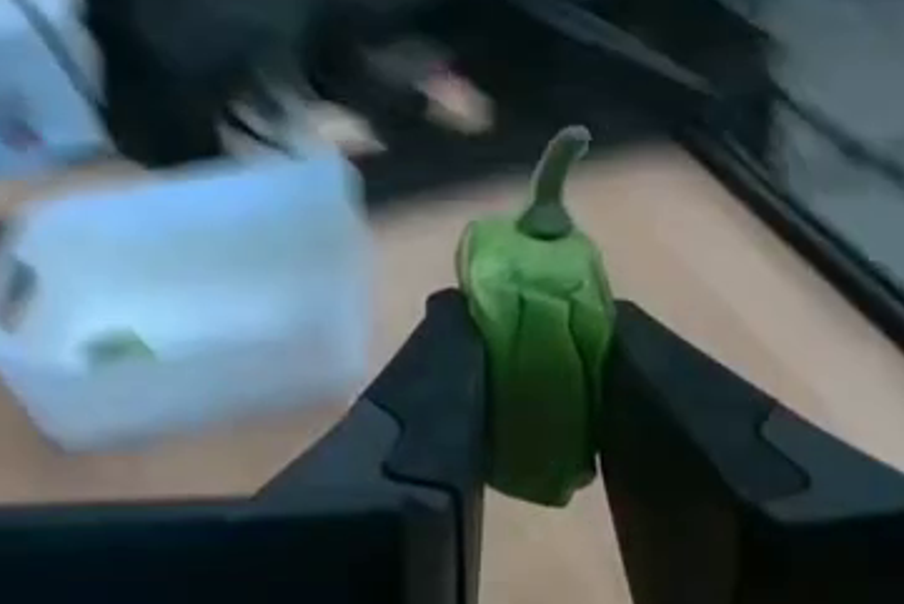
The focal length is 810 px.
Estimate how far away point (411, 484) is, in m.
0.060
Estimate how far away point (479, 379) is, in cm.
8.1
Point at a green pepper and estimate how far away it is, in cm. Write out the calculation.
Position in the image: (539, 349)
Edges: (480, 329), (613, 310)
Size in the image = √((613 − 480)² + (329 − 310)²) = 134 px
Actual size ≈ 1.6 cm
Depth = focal length × actual size / size in the image = 810 × 1.6 / 134 = 9.7 cm
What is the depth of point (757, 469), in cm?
6.4
